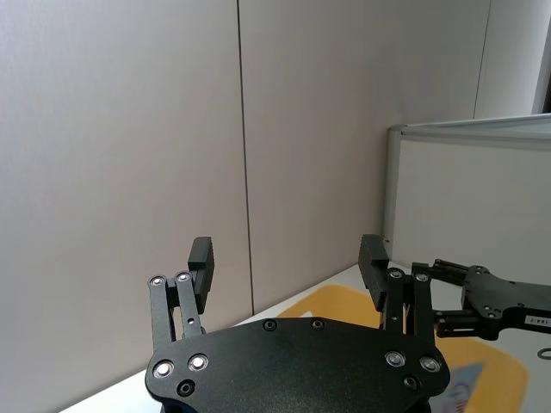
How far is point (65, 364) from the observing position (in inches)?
18.97

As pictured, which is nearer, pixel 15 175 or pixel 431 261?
pixel 15 175

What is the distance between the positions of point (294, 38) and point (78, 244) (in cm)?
50.0

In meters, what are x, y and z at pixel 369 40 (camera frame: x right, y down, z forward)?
(0.217, -0.381, 0.767)

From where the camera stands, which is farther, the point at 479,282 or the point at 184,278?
the point at 479,282

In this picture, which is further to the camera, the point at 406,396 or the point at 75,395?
the point at 75,395

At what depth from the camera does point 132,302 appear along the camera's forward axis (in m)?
0.536

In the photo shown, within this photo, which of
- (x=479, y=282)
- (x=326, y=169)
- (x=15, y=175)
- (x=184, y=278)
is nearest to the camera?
(x=184, y=278)

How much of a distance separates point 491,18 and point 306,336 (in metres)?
1.403

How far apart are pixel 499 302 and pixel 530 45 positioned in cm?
165.6

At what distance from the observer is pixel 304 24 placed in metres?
0.630

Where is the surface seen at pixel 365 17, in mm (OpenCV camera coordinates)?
(200, -418, 737)

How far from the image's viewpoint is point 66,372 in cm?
48.5

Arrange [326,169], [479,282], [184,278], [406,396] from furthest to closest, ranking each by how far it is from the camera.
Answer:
[326,169] > [479,282] > [184,278] > [406,396]

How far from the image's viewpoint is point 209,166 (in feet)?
1.885

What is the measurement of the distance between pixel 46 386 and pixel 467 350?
590 mm

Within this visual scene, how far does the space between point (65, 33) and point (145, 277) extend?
1.153ft

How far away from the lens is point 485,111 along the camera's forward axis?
1.300 meters

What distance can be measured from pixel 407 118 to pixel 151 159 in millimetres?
761

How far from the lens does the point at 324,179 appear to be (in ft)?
2.598

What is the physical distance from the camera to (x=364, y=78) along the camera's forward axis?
2.591 feet

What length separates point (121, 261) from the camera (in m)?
0.506

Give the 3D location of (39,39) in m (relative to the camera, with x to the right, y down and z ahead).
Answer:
(-0.264, -0.189, 0.376)
